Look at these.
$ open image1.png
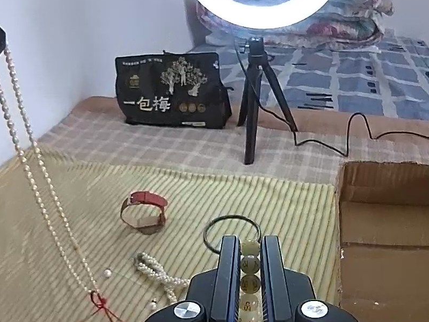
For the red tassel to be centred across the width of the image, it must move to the right.
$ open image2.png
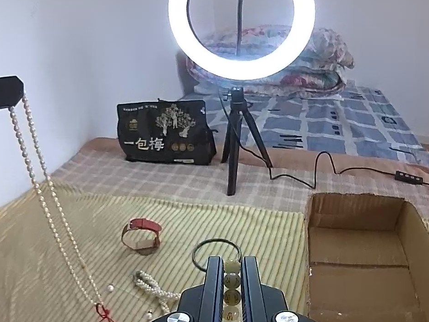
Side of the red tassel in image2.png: left.
